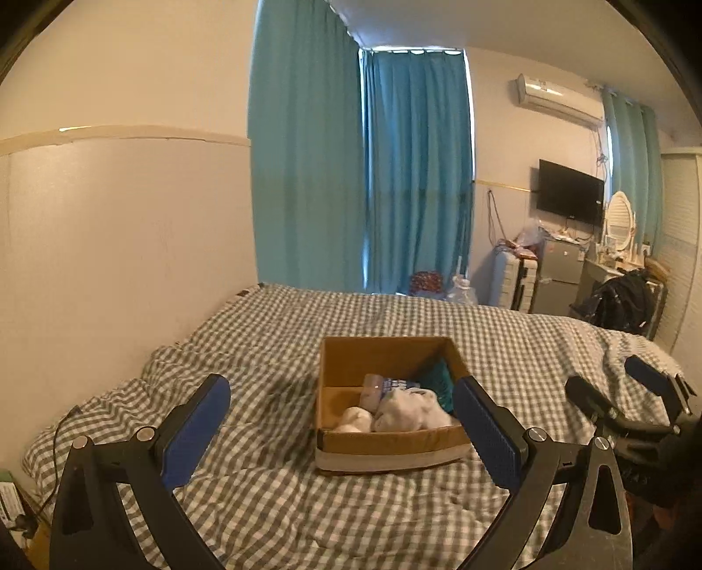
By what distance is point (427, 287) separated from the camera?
7.326 ft

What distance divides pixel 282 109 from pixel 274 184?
1.138 ft

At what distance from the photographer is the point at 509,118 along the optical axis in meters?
1.559

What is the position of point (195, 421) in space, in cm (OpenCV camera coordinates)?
(-4.9, 4.0, 7.4)

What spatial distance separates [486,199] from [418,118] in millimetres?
921

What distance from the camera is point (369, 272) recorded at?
8.181 feet

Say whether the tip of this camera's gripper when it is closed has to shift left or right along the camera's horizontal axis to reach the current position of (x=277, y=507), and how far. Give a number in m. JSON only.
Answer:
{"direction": "left", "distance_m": 0.075}

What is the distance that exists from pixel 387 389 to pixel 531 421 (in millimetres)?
275

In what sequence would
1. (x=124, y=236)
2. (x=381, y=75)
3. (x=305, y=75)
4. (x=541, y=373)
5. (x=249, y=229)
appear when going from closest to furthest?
(x=124, y=236), (x=541, y=373), (x=249, y=229), (x=305, y=75), (x=381, y=75)

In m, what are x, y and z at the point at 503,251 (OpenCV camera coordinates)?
(1.224, -0.366, 1.744)

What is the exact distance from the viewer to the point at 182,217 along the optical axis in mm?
543

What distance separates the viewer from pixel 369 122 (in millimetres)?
1988

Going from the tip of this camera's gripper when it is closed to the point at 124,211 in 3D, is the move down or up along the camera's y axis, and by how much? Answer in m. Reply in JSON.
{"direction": "up", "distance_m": 0.211}

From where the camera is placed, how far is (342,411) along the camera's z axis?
1.358 feet

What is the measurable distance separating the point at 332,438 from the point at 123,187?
0.572 metres

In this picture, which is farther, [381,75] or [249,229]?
[381,75]

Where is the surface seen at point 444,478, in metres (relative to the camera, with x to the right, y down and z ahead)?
(0.145, 0.248, 0.297)

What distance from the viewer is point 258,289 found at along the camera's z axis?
82.0cm

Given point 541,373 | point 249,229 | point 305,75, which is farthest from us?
point 305,75

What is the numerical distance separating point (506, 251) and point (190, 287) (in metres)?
1.988

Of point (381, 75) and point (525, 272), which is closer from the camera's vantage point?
point (525, 272)

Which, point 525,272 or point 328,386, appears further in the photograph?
point 525,272

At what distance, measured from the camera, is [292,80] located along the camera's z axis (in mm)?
908

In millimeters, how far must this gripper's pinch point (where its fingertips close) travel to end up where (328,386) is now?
357

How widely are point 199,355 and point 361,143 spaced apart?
2109 millimetres

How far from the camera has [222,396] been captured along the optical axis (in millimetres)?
96

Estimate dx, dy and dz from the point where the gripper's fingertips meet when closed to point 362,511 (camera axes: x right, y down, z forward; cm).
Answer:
(2.6, 21.7, 11.9)
